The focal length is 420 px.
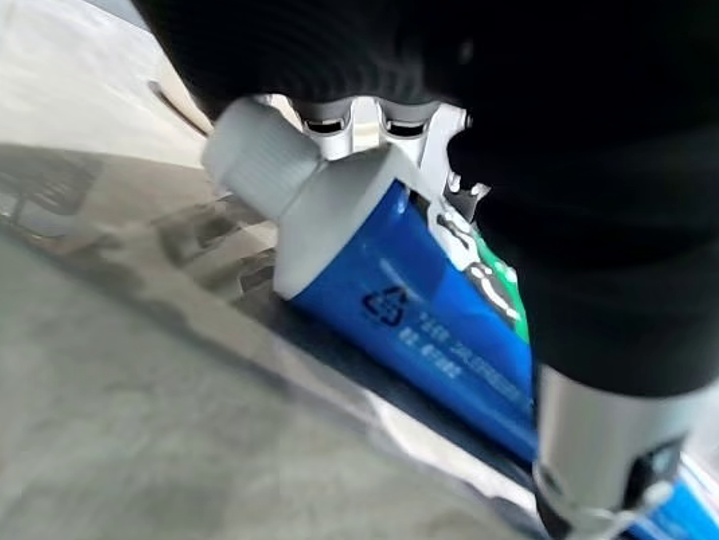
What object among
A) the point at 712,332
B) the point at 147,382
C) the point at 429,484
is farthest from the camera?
the point at 429,484

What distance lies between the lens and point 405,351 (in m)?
0.13

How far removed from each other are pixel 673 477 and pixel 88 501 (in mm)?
116

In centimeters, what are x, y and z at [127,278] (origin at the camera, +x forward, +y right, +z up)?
(10.9, -6.0, -0.2)

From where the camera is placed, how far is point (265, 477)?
0.279 ft

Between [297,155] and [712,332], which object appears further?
[297,155]

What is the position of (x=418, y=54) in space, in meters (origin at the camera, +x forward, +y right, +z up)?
(0.061, 0.008, 0.031)

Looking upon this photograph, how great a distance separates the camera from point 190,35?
7.5 cm

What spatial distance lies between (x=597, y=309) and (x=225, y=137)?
0.09 meters

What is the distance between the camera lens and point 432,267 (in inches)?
4.89

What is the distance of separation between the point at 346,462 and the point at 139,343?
0.184 ft

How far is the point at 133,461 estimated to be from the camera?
0.240 ft

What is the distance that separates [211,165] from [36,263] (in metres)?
0.04

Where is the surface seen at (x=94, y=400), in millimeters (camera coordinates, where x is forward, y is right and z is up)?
(78, -49, -24)

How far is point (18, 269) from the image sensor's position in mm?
91

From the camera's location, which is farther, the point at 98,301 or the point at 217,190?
the point at 217,190

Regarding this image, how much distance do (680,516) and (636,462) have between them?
0.404ft

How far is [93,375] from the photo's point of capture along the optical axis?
0.268ft

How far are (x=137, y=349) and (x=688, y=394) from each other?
0.11 metres

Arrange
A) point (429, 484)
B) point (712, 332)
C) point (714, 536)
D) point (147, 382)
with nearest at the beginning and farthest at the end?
point (712, 332) → point (147, 382) → point (429, 484) → point (714, 536)

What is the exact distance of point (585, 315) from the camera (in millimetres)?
63

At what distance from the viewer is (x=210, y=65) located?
0.08 metres
